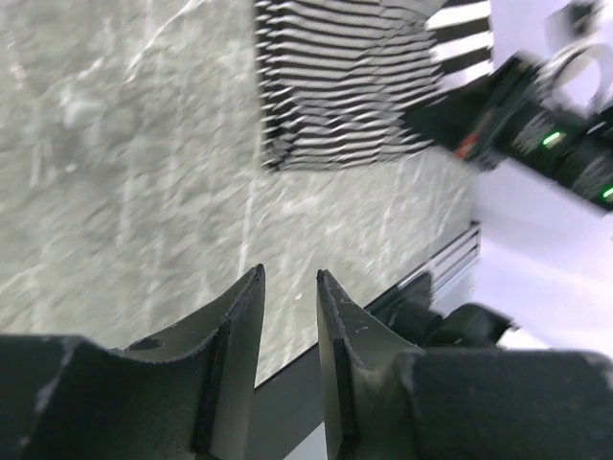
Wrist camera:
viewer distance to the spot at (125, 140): 9.8 in.
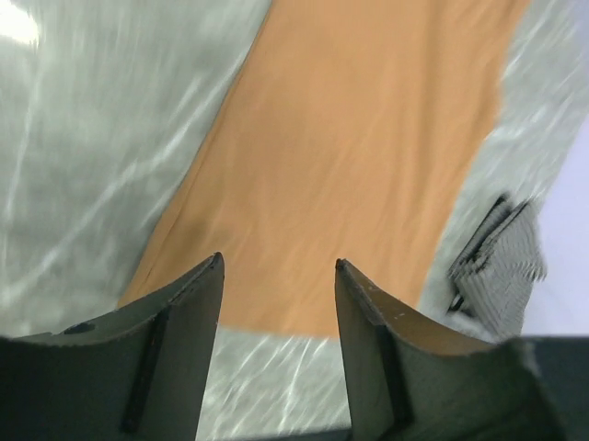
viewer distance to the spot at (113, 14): 7.9 in.
